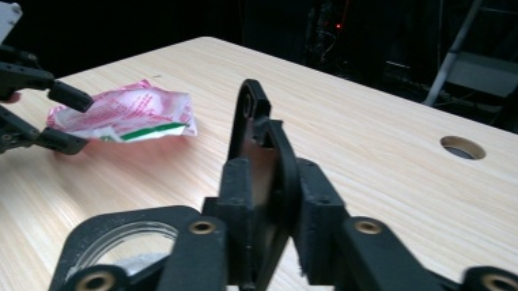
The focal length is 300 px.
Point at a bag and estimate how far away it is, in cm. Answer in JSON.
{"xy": [124, 112], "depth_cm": 31.9}
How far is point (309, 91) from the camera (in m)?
0.47
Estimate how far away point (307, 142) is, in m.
0.37
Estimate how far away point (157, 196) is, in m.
0.29
